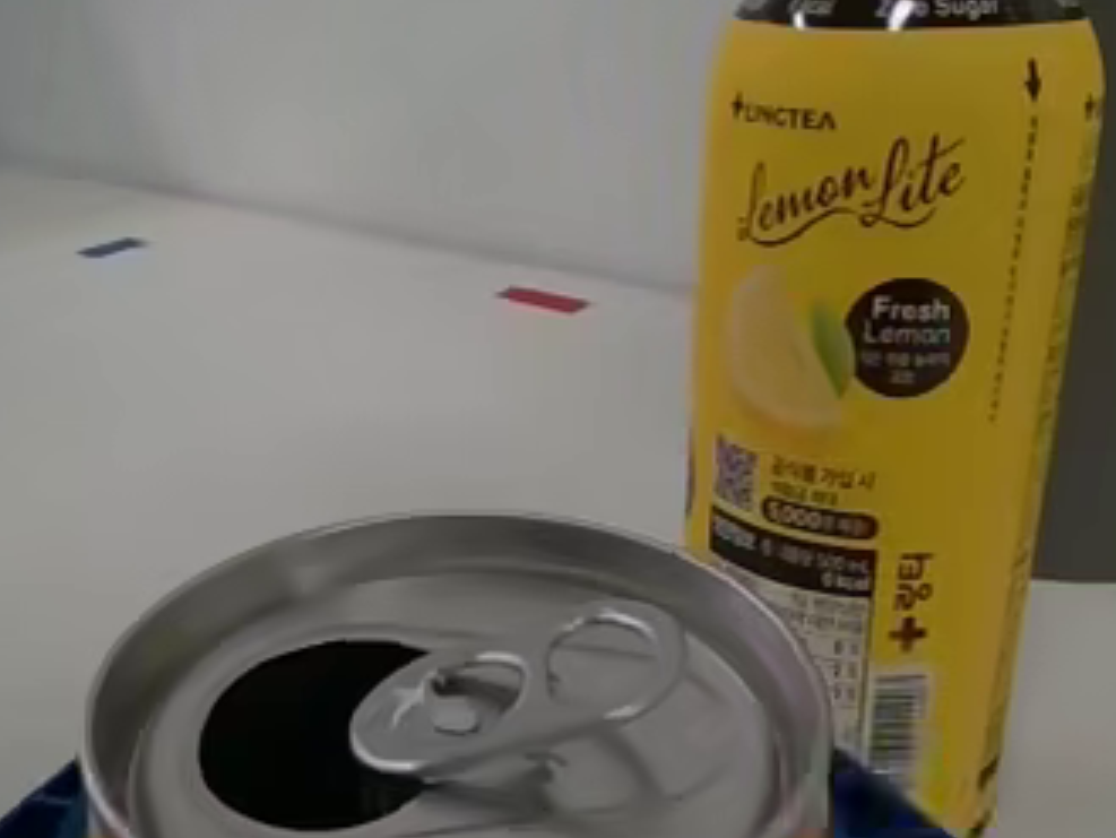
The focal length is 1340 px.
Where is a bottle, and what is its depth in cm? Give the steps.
Position in the image: (897, 164)
Opposite edges: (703, 231), (1072, 286)
Apparent size = √((1072 − 703)² + (286 − 231)²) = 373 px
Physical size ≈ 5.9 cm
Distance from the camera = focal length × physical size / apparent size = 1340 × 5.9 / 373 = 21.2 cm
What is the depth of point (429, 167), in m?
0.682
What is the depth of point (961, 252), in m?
0.200
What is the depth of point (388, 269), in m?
0.657
